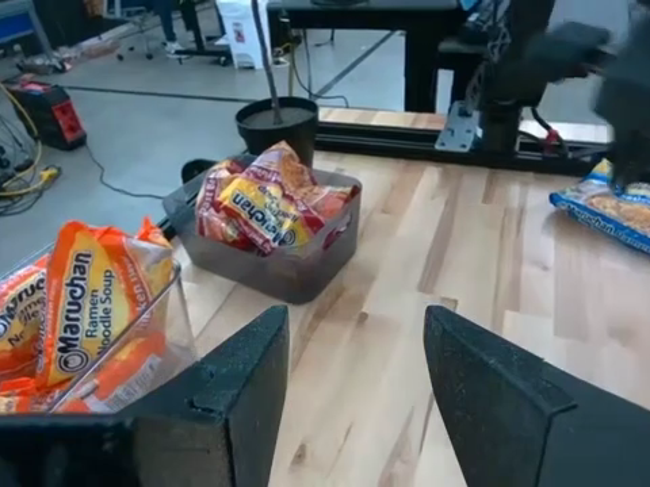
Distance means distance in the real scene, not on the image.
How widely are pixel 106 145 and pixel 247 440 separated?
3362 mm

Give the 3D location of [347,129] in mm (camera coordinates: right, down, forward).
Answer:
(38, -196, 754)

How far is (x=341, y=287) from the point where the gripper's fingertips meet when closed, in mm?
359

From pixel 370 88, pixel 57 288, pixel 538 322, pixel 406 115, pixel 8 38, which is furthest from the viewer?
pixel 8 38

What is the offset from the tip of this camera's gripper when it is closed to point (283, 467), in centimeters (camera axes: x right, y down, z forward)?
(-3.9, 14.5, 21.1)

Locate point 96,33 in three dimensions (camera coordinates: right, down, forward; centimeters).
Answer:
(-270.2, -249.2, 512.7)

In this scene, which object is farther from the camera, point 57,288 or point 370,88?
point 370,88

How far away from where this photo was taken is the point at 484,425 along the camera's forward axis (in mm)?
76

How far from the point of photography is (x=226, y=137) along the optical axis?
2.921 metres

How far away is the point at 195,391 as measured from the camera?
0.208ft

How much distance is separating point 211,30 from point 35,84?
222.0 cm

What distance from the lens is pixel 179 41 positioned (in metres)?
4.778

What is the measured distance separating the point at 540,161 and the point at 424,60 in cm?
49.6

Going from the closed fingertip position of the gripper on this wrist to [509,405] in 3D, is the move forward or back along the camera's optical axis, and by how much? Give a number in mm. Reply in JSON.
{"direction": "back", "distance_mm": 42}

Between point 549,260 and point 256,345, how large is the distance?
0.468 m

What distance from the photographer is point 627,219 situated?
1.554 feet

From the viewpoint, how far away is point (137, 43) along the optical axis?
5.134m

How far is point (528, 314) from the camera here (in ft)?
1.370

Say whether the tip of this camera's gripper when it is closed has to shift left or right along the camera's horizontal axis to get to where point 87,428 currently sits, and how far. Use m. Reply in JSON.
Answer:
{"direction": "left", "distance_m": 0.027}

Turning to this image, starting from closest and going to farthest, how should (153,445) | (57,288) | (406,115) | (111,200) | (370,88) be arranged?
1. (153,445)
2. (57,288)
3. (406,115)
4. (111,200)
5. (370,88)

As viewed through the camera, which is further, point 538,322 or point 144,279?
point 538,322

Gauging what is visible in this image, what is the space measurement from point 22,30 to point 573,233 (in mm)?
5265

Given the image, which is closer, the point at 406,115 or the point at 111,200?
the point at 406,115

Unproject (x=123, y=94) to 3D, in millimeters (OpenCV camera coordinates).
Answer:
(-1780, -1323, 3842)

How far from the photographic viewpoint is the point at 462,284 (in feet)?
1.498

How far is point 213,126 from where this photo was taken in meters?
3.093

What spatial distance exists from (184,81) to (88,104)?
0.835 meters
